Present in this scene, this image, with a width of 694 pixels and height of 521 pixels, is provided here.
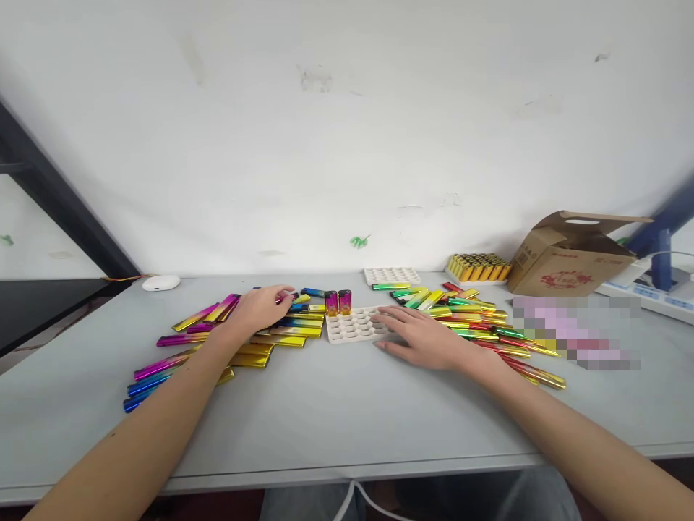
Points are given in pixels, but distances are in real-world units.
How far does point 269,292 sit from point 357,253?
0.767ft

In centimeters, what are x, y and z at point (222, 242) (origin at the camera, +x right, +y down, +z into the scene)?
(-25.8, -4.9, 48.5)

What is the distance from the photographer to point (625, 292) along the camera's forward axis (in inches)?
17.84

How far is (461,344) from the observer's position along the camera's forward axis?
278 mm

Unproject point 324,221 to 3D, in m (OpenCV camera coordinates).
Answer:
(-0.044, -0.105, 0.468)

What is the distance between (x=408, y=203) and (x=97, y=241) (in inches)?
24.90

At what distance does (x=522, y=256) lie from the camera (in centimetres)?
46.2

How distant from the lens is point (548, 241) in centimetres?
40.3

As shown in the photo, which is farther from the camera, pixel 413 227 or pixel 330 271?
pixel 330 271

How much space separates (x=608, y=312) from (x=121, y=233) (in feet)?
3.309

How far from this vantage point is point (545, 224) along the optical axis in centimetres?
42.8

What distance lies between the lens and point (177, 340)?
0.354m

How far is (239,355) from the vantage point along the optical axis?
332mm

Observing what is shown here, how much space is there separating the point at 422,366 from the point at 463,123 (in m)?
0.474

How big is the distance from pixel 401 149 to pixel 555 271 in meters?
0.405

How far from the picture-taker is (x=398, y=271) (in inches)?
21.25

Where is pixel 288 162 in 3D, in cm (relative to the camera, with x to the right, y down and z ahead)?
(-10.3, -23.0, 41.1)

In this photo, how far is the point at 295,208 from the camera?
44.8cm

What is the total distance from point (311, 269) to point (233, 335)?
0.909 ft
